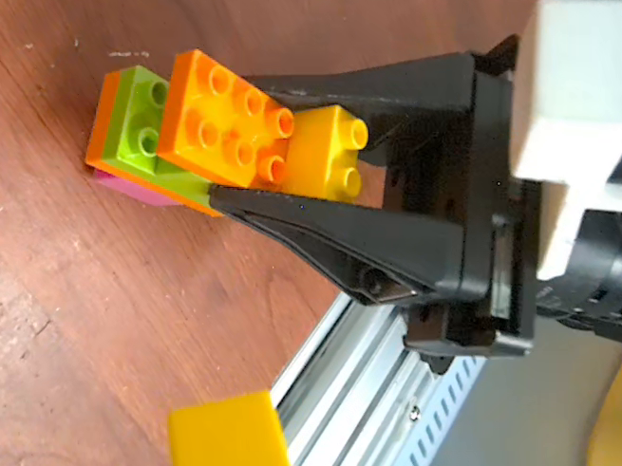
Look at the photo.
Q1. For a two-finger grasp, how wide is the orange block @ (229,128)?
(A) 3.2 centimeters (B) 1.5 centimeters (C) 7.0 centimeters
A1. (A)

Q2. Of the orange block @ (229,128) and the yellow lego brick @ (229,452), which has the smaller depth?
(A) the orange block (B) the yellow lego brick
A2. (B)

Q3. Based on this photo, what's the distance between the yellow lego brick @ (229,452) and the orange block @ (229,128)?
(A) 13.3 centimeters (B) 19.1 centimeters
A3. (A)

